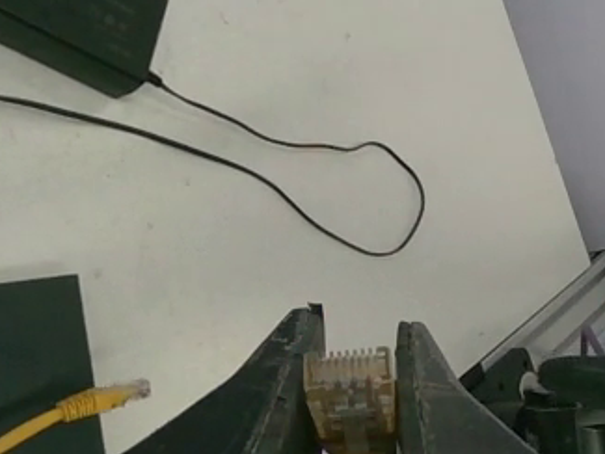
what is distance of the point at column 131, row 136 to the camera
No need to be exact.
49 cm.
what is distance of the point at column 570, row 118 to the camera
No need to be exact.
79 cm.
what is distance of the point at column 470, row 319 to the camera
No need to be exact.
65 cm.
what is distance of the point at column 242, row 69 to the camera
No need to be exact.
55 cm.
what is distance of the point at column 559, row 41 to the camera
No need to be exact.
77 cm.
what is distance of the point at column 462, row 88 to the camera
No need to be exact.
69 cm.
